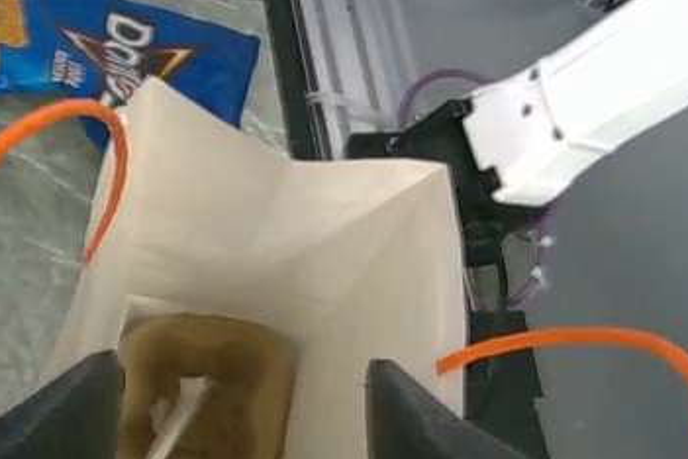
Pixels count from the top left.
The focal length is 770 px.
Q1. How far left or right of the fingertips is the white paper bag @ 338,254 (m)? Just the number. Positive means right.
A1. 0.031

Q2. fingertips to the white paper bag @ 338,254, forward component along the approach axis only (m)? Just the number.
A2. 0.127

